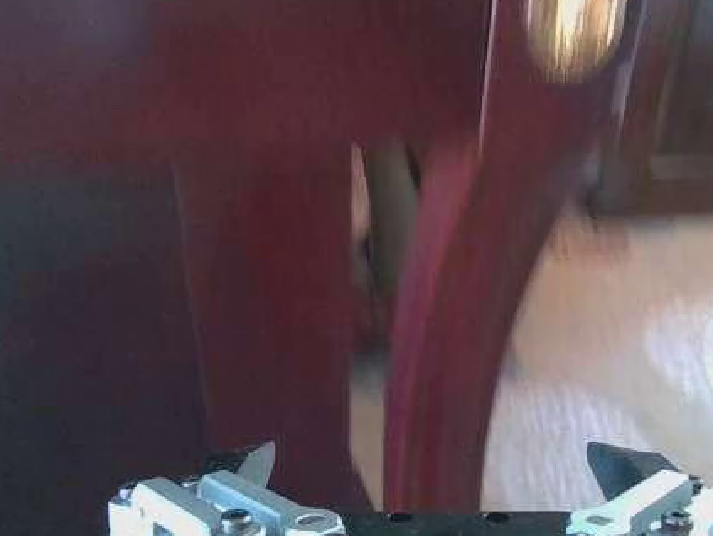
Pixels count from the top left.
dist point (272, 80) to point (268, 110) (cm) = 1
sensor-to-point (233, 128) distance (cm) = 23
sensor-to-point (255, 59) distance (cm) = 22
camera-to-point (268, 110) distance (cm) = 23
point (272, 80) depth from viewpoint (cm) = 23
